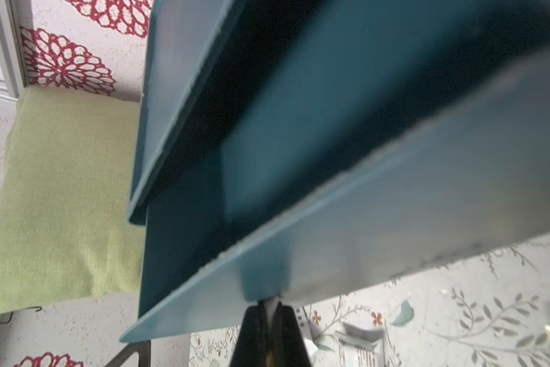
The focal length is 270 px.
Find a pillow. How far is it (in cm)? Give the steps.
Pixel: (61, 248)
Opposite edges: (40, 305), (64, 89)
Size in the image = √((64 - 40)² + (305 - 89)²) = 217 px
Physical size ≈ 37.7 cm
Depth = focal length × physical size / size in the image = 270 × 37.7 / 217 = 46.9 cm
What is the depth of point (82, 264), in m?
0.450
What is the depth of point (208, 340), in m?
0.542
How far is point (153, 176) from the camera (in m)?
0.125
